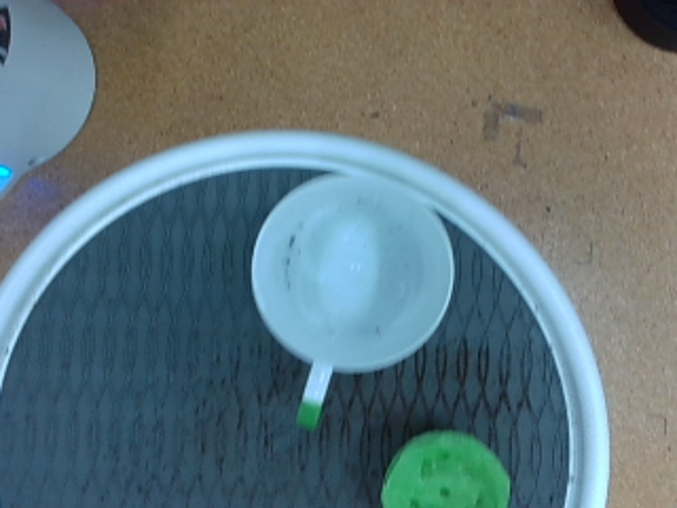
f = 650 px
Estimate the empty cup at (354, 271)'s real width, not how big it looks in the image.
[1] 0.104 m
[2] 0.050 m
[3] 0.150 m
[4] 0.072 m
[4] 0.072 m
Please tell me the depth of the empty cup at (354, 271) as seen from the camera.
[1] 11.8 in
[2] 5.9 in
[1] 11.8 in
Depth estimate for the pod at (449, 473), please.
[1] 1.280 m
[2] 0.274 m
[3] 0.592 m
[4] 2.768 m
[2] 0.274 m
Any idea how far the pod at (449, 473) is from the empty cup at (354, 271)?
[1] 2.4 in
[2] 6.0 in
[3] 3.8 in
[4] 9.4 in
[3] 3.8 in
